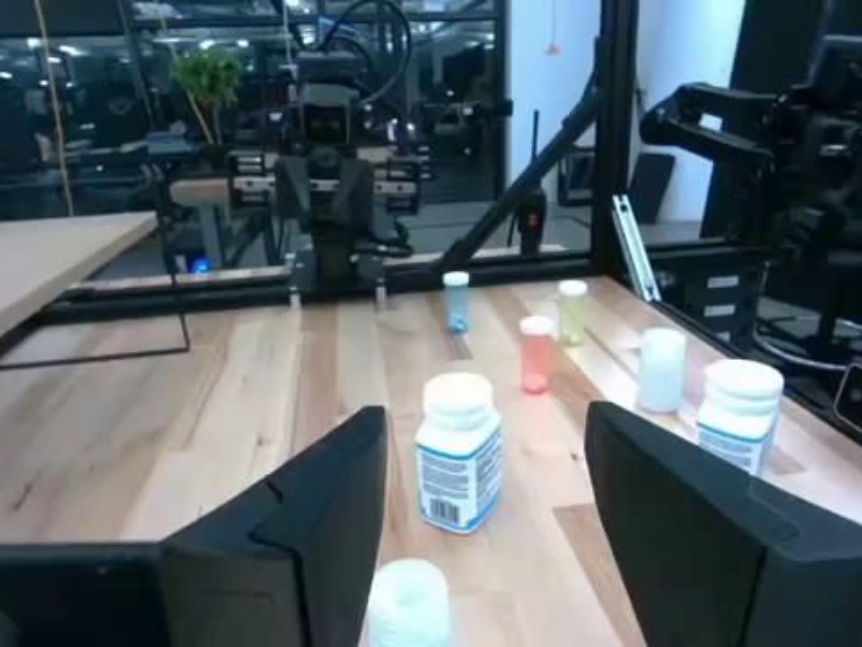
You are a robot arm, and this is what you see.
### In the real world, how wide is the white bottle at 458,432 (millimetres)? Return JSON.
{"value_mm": 48}

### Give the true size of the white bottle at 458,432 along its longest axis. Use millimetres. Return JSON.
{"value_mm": 91}

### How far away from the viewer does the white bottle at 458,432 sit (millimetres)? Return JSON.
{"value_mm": 319}

